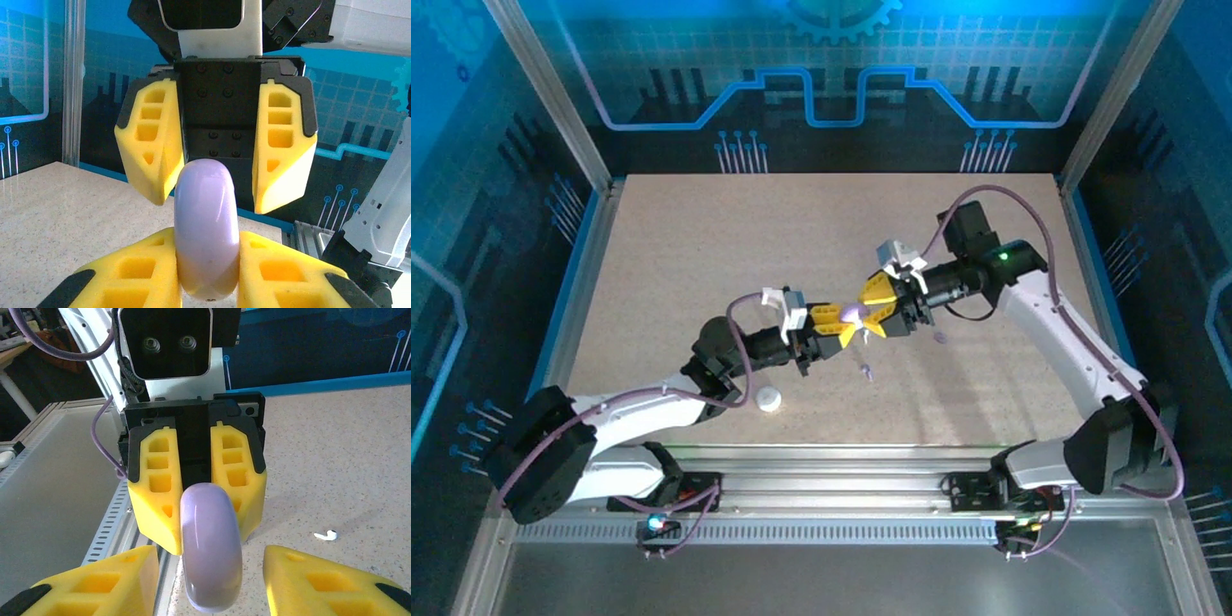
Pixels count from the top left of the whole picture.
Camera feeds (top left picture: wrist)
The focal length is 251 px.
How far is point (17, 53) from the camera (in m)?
0.60
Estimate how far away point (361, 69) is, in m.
0.57
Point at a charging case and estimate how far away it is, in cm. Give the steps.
Location: (205, 237)
Opposite edges: (175, 231), (238, 228)
Span in pixels = √((238 − 175)² + (231 − 228)²) = 63 px
Physical span ≈ 1.8 cm
Distance = focal length × physical span ÷ span in pixels = 251 × 1.8 ÷ 63 = 7.2 cm
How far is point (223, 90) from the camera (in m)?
0.15
